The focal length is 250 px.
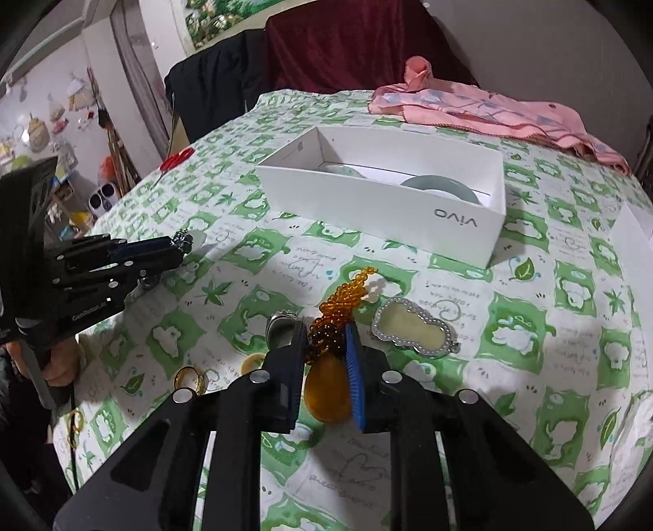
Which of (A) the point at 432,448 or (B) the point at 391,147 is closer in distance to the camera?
(A) the point at 432,448

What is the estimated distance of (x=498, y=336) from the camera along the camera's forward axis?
0.11 metres

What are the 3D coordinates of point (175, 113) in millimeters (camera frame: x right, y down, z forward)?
(-660, -683, 811)

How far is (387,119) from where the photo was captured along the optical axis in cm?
32.9

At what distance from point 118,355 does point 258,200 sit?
0.20 metres

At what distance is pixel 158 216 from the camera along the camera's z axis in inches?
10.81

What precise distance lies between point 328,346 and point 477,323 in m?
0.08

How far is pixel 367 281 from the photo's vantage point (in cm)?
15.0

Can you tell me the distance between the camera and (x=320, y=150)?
0.25 meters

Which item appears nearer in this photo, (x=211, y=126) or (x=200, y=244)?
(x=200, y=244)

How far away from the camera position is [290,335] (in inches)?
5.12

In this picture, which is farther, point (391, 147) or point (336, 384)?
point (391, 147)

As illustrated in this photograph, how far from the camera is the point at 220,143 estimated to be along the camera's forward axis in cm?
42.7

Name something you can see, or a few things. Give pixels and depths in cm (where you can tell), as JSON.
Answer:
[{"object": "open white box", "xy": [408, 212], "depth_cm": 14.4}, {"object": "silver-rimmed gourd pendant", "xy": [412, 326], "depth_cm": 12.4}, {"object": "amber bead necklace", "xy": [347, 292]}, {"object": "amber pendant", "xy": [326, 388], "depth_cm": 9.8}, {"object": "silver ring", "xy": [281, 322]}]

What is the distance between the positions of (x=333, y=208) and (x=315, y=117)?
32.0cm

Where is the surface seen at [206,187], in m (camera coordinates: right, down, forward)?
(-0.152, -0.104, 0.289)

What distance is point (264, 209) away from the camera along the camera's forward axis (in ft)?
0.74

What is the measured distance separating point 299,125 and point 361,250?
0.32 m
